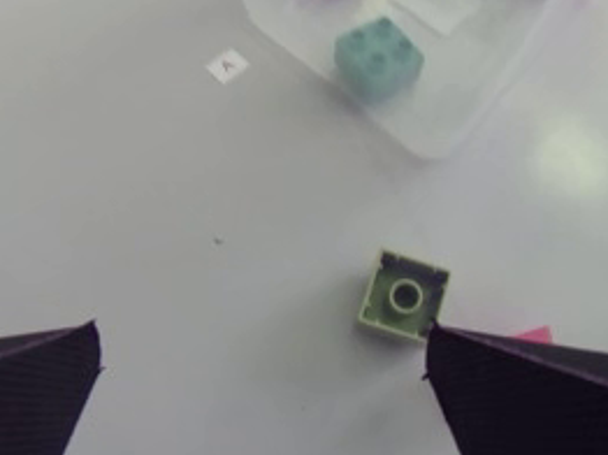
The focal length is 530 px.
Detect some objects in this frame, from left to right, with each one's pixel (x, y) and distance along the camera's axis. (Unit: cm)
small white paper label: [228, 66], 27.1 cm
teal toy block: [404, 295], 20.4 cm

